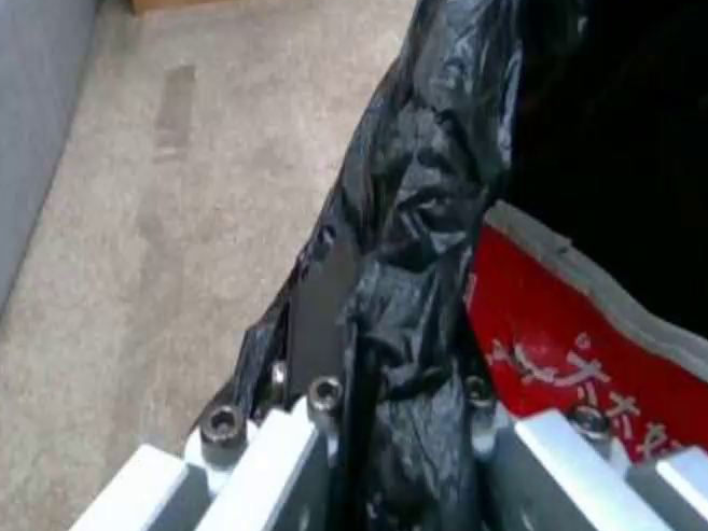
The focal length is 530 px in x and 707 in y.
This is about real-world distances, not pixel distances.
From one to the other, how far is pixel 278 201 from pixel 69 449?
11.80 inches

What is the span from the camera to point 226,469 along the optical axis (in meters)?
0.09

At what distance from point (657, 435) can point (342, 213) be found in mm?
183

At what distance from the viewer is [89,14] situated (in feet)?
2.86

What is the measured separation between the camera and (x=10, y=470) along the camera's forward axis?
1.324 ft

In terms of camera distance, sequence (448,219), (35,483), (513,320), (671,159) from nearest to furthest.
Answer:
(448,219) → (671,159) → (513,320) → (35,483)

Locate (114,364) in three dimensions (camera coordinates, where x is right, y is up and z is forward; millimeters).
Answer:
(-223, -69, 470)

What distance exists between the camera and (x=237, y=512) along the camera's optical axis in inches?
2.85

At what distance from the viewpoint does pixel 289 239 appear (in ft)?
1.89

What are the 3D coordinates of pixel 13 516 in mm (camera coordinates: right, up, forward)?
(-261, -145, 381)

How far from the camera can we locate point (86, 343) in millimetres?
486

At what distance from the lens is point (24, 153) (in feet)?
1.86

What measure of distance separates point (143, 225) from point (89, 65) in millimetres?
371

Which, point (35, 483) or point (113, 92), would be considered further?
point (113, 92)

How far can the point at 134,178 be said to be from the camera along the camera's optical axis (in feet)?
2.12

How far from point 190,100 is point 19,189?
10.76 inches

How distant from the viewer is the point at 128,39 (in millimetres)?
889

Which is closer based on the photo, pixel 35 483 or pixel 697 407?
pixel 697 407

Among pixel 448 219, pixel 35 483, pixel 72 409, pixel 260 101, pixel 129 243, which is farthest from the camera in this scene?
pixel 260 101

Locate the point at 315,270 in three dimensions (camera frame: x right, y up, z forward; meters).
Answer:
(-0.010, -0.001, 0.125)

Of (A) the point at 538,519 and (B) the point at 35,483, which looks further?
(B) the point at 35,483

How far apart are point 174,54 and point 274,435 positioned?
2.822ft

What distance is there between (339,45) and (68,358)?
0.56 m
